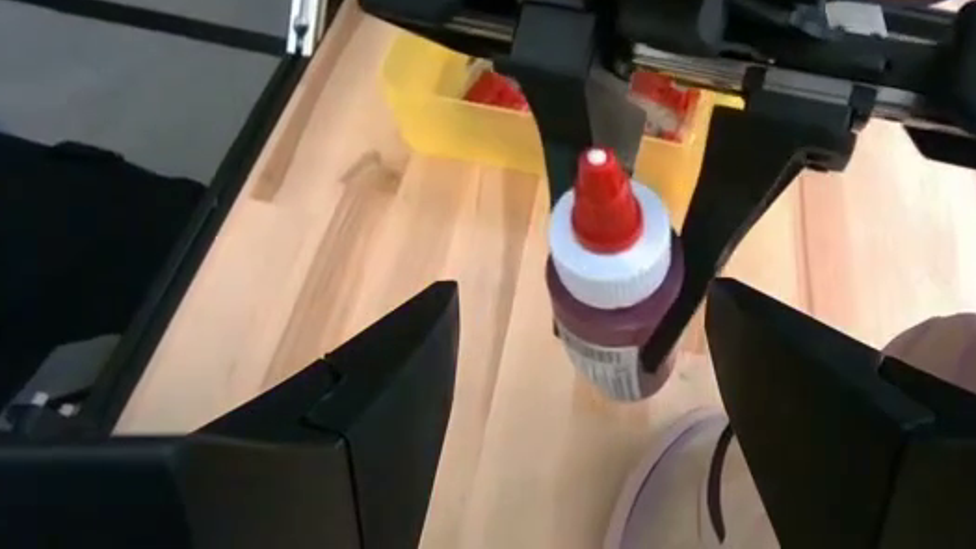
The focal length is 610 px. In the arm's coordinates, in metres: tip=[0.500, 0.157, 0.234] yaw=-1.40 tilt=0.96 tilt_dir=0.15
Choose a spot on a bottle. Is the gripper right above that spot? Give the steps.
Bottle: at (610, 281)
Where the gripper would land: (542, 512)
Error right in the image ≈ 0.005 m
Error up in the image ≈ 0.013 m
Image right, in the arm's axes = (cos(yaw), sin(yaw)) = (cos(-1.40), sin(-1.40)) = (0.170, -0.985)
Image up, in the arm's axes = (-sin(yaw), cos(yaw)) = (0.985, 0.170)
Move = error right * image right + error up * image up = 0.005 * (0.170, -0.985) + 0.013 * (0.985, 0.170) = (0.014, -0.003) m
Target = tip + move = (0.500, 0.157) + (0.014, -0.003) = (0.514, 0.154) m
Distance to move = sqrt(0.014^2 + (-0.003)^2) = 0.014 m
Lined up (within 0.02 m)? 0.014 < 0.02, so yes
